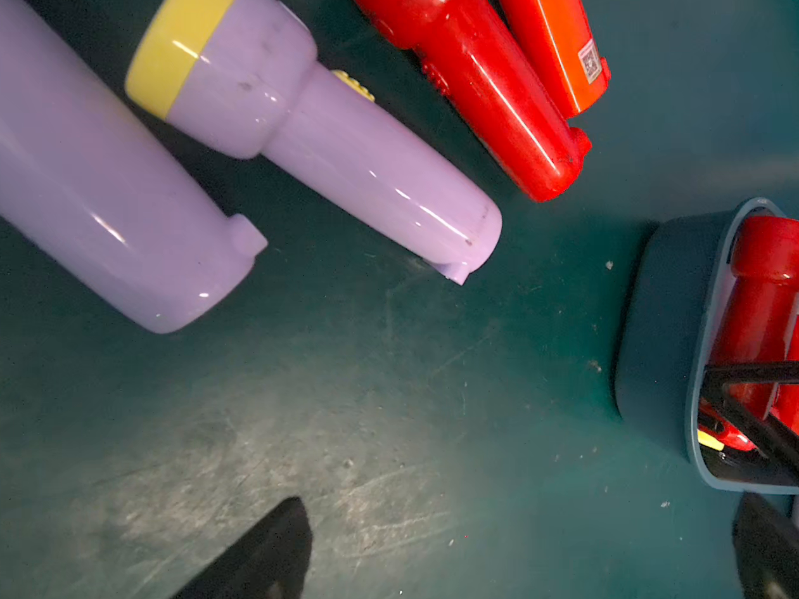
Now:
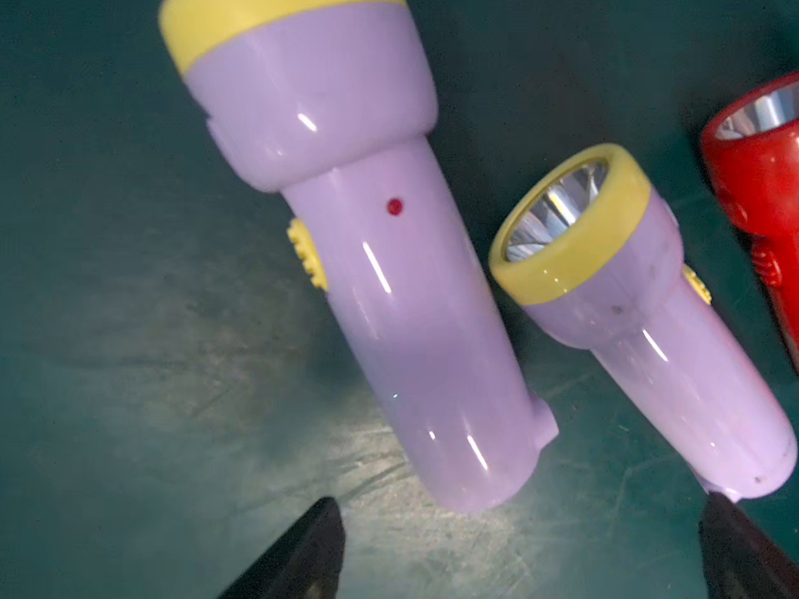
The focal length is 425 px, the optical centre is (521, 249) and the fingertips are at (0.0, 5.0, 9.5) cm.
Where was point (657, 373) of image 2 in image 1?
[332, 160]
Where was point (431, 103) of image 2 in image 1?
out of view
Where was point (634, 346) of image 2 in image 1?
[296, 134]
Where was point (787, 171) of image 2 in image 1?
out of view
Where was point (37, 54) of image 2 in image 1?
out of view
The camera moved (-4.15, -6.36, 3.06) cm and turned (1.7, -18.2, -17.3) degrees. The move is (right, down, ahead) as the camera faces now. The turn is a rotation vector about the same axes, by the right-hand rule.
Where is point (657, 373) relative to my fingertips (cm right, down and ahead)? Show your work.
Same point in image 1: (332, 160)
Lens distortion: small
Without the rotation = (332, 160) rotated by (-1.7, 18.2, 17.3) degrees = (506, 150)
Disparity in y = 150 - 373 = -223 px
Pixels from centre = 150 - 249 = -99 px
Depth = (focal length · move down - pixels from centre · move ahead) / disparity = (425 · (-6.36) - (-99) · 3.06) / (-223) = (-2703 - (-302.94)) / (-223) = -2400.06 / (-223) = 10.8 cm
Right of the camera ≈ 3.5 cm
Down from the camera ≈ 2.9 cm
Offset = (right, down, depth) - fingertips = (3.5, 2.9, 10.8) - (0.0, 5.0, 9.5) = (3.5, -2.1, 1.3) cm
If I closed now, would that point be between the fingertips? no
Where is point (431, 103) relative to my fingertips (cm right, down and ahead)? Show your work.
Same point in image 1: out of view, so can't triangulate
Depth ≈ 9.0 cm
Right of the camera ≈ -1.9 cm
Down from the camera ≈ -2.9 cm
Offset = (right, down, depth) - fingertips = (-1.9, -2.9, 9.0) - (0.0, 5.0, 9.5) = (-1.9, -7.9, -0.5) cm
If I closed now, would that point be between the fingertips? no
